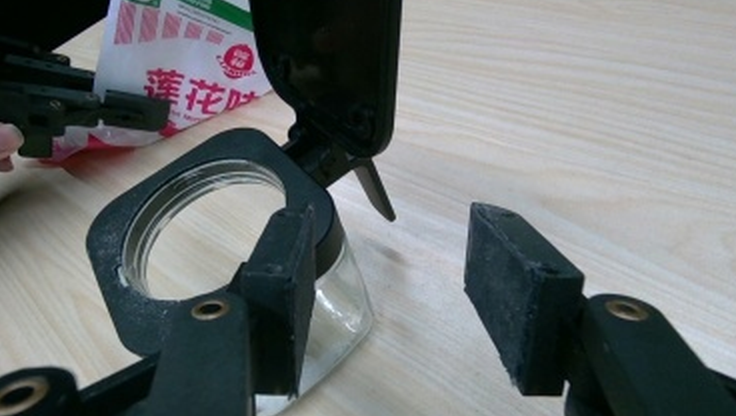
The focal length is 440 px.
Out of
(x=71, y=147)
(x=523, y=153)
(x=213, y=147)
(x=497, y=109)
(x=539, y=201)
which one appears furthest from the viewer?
(x=71, y=147)

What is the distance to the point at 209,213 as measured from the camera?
25.6 cm

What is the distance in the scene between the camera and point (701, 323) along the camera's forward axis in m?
0.17

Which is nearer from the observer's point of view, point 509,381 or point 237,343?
point 237,343

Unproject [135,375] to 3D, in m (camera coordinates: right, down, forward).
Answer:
(-0.035, 0.025, 0.064)

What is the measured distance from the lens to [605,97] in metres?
0.26

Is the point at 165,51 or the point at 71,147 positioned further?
the point at 71,147

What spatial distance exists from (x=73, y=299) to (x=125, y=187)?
0.08 metres

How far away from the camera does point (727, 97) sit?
0.24 meters

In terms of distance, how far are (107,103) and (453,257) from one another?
8.98 inches

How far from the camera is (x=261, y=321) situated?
0.07 m

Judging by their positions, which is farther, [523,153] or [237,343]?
[523,153]

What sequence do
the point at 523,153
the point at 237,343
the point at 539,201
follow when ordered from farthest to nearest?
the point at 523,153
the point at 539,201
the point at 237,343

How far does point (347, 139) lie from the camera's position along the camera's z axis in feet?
0.45

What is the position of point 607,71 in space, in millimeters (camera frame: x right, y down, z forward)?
(147, -84, 271)

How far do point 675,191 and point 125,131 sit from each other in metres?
0.33

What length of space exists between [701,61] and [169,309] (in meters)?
0.31

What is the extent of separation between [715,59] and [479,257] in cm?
26.3

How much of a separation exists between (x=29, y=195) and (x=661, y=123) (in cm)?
40.5

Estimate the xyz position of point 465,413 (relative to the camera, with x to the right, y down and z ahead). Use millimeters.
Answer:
(37, 79, 167)

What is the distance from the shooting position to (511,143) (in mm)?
247

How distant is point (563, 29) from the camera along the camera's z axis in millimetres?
305

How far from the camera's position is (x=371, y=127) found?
122 mm
